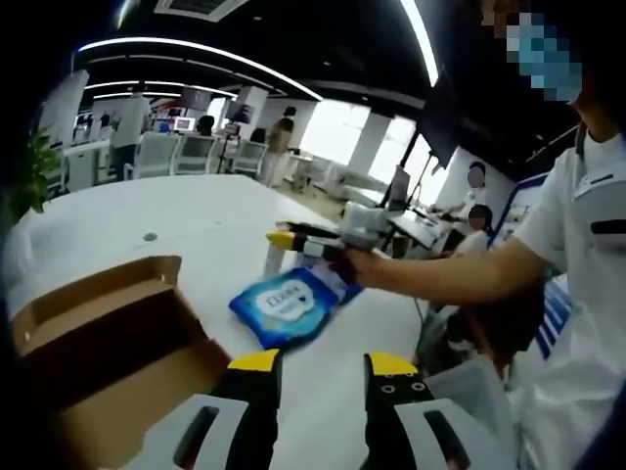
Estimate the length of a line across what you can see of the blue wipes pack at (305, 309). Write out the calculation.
True size ≈ 12.2 cm
Opposite edges: (277, 276), (321, 328)
Size in pixels = √((321 − 277)² + (328 − 276)²) = 68 px
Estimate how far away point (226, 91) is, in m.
4.496
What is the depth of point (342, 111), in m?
4.274
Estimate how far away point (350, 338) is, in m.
0.361
